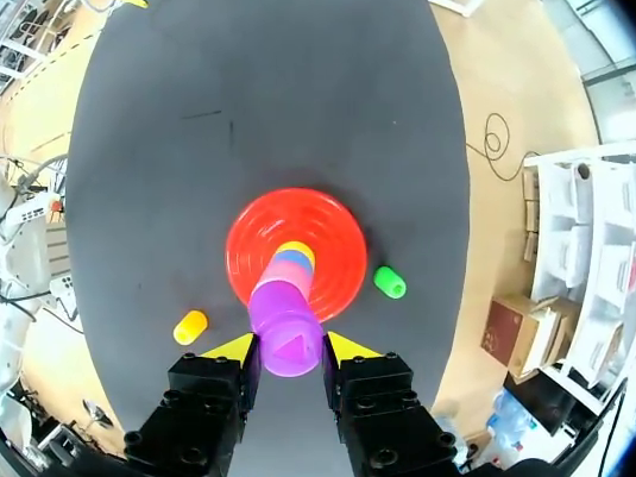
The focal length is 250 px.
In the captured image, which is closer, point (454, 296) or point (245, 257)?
point (245, 257)

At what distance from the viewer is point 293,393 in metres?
0.34

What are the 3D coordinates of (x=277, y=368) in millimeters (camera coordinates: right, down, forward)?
(-19, 63, 110)

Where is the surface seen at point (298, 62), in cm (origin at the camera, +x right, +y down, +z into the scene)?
(-2.1, -24.4, 28.5)

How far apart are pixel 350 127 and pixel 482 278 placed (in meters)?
1.26

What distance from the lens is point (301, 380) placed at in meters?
0.34

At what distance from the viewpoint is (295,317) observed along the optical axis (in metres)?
0.11

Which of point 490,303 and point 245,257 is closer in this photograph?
point 245,257

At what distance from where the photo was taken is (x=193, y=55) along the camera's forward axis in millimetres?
274

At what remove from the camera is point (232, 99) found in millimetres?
288

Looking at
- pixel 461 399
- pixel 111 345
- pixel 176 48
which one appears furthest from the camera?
pixel 461 399

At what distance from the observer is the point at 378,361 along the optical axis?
0.09m

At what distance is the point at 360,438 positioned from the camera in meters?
0.06

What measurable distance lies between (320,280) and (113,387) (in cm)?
53.1

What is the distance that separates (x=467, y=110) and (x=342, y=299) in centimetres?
130.1

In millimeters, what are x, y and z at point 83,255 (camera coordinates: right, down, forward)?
(-416, 26, 303)

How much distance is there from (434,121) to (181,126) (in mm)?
354

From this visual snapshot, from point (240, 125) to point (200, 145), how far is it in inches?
2.40

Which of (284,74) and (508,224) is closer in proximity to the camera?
(284,74)

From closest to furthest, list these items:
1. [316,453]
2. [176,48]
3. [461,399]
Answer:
[176,48] → [316,453] → [461,399]

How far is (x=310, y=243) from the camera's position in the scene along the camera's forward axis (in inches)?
11.53

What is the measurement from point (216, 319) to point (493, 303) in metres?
1.46

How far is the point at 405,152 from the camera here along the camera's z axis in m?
0.31
